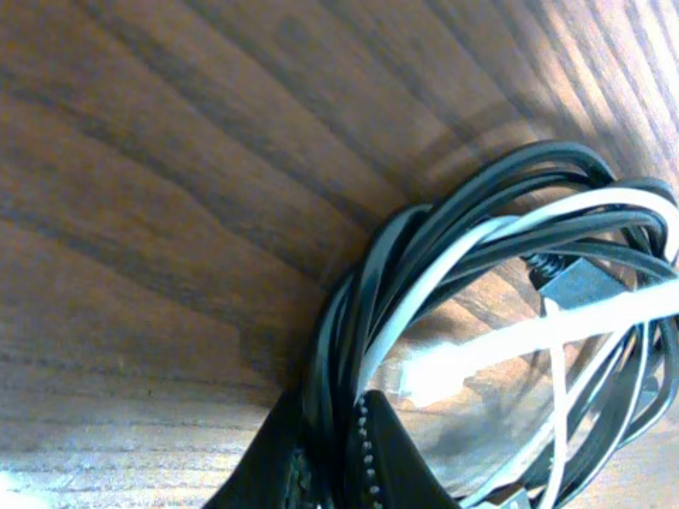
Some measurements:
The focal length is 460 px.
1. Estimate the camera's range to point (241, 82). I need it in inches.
The camera is 2.5in from point (241, 82).
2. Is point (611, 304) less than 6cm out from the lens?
No.
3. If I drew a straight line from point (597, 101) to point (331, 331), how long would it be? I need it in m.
Just about 0.083m.
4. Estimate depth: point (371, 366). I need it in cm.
Roughly 9.4cm from the viewpoint.
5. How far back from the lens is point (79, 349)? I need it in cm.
That's 6.9cm.
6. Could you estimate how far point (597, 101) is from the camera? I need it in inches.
It's about 4.3in away.
